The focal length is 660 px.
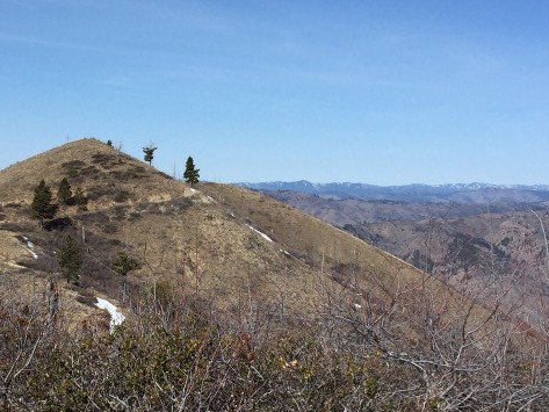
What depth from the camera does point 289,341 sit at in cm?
654

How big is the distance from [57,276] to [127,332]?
103ft

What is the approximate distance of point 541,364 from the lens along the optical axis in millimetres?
7053

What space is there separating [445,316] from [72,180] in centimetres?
6267

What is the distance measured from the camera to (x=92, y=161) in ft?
236

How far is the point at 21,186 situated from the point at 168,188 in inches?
596

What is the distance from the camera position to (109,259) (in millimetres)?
51027

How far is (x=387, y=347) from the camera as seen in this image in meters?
7.60

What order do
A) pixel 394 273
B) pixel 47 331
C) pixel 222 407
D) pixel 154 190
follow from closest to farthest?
pixel 222 407 < pixel 47 331 < pixel 394 273 < pixel 154 190

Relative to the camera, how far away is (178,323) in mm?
7381

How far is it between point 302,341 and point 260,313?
212 cm

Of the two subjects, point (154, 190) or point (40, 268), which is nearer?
point (40, 268)

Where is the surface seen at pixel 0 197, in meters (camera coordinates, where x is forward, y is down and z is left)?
(61.01, -0.77, 26.86)

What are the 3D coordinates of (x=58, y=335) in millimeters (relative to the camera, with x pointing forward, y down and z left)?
(8869, 1837, 3039)

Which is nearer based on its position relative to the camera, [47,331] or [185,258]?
[47,331]

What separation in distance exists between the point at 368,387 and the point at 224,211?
5893cm

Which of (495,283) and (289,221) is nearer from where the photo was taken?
(495,283)

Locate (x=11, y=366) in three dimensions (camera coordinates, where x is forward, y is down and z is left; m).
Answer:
(7.13, 1.84, 3.01)

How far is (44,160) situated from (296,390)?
7211 centimetres

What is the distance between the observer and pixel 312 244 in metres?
60.8

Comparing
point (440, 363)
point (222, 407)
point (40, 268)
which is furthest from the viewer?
point (40, 268)

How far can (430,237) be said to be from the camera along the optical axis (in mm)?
7973

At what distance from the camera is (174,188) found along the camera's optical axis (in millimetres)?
66444
